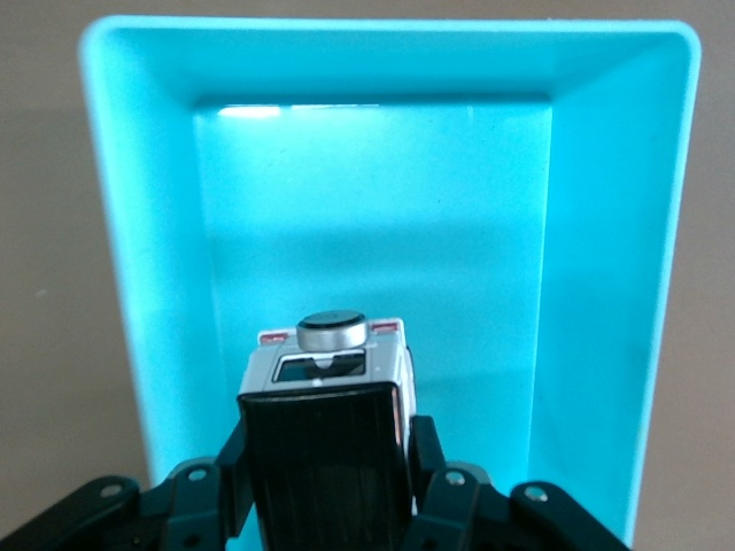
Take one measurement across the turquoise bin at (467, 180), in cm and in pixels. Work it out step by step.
Real span ≈ 23.9 cm
Opposite edges: (107, 213), (667, 284)
Span in the image = √((667 - 107)² + (284 - 213)²) = 564 px
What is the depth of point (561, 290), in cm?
27.4
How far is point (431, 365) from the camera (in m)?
0.31
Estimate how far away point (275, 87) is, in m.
0.23
